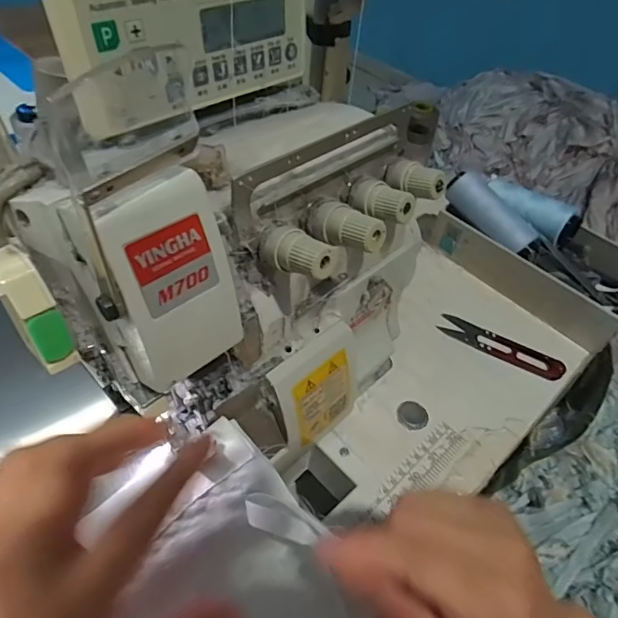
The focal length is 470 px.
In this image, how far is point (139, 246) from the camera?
0.567 ft

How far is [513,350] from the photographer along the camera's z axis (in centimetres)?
45.6

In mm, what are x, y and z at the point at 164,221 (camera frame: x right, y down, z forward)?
(-54, -33, 178)

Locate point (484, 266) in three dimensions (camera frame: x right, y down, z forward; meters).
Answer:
(0.190, -0.046, 0.511)

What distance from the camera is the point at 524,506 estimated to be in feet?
2.508

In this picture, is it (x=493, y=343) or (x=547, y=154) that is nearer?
(x=493, y=343)

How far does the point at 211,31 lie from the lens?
256mm

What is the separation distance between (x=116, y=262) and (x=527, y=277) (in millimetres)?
425

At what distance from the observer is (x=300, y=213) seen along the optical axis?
0.827 ft

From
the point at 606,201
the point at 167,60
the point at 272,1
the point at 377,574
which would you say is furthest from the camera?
the point at 606,201

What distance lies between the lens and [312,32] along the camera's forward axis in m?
0.575

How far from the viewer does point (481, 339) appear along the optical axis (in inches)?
18.27

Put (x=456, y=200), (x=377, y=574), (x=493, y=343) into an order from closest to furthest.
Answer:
(x=377, y=574) → (x=493, y=343) → (x=456, y=200)

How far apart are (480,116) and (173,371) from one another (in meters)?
2.161

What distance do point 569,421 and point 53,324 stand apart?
513 mm

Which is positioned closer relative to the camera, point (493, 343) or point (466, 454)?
point (466, 454)

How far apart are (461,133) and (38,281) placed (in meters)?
2.136

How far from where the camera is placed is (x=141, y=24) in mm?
228

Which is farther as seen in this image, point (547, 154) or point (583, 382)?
point (547, 154)

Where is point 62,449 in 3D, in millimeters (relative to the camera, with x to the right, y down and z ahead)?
(-87, 49, 167)

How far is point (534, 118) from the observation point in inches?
75.93

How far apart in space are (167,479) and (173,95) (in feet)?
0.643

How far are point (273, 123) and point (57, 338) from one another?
184mm
